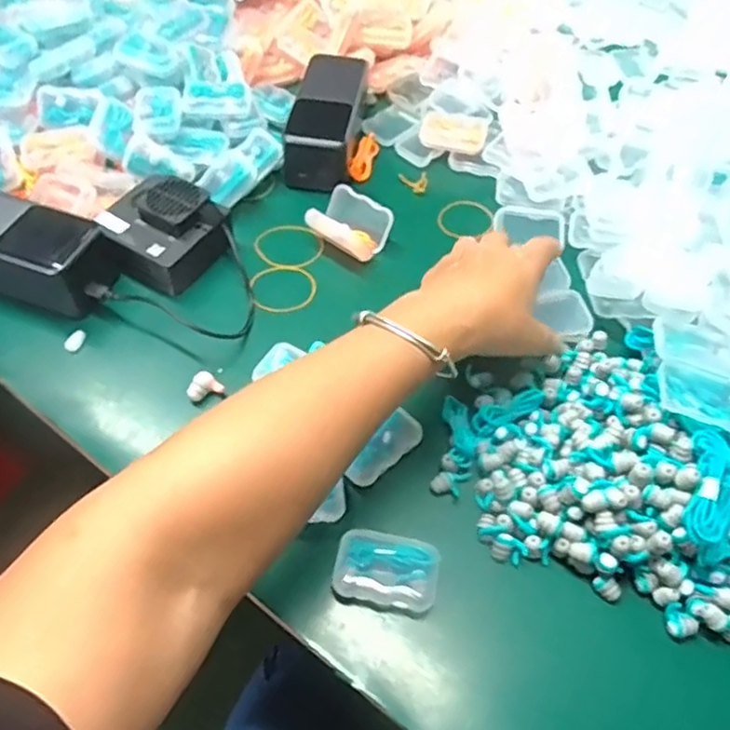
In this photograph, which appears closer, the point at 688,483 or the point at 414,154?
the point at 688,483

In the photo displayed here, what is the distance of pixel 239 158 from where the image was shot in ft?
1.681

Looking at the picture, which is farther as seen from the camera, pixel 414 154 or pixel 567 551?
pixel 414 154

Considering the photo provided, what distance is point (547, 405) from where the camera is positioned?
421mm

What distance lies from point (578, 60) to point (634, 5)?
15.9 centimetres

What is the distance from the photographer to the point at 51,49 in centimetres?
54.1

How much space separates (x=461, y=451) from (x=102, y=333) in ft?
0.847

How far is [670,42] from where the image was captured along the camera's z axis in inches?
26.02

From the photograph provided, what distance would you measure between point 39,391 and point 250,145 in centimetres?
25.3

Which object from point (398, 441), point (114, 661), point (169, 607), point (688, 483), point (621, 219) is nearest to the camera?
point (114, 661)

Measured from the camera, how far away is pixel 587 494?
0.345 m

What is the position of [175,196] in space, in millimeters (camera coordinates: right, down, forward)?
(-136, -121, 464)

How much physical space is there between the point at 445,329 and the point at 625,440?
0.428 ft

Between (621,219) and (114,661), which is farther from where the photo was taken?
(621,219)

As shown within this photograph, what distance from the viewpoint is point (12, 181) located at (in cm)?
49.9

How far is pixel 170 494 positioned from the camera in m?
0.238

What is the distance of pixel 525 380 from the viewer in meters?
0.430

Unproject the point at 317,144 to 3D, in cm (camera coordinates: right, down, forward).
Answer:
(-3.7, -17.1, 50.3)

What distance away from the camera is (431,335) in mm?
334

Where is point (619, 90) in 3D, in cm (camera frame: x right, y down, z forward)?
(24.3, -26.1, 61.7)

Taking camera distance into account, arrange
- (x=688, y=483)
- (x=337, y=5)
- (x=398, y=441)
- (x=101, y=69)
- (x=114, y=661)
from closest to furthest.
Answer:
1. (x=114, y=661)
2. (x=688, y=483)
3. (x=398, y=441)
4. (x=101, y=69)
5. (x=337, y=5)

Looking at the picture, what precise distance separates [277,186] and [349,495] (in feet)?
0.950

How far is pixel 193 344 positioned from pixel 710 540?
0.331 metres
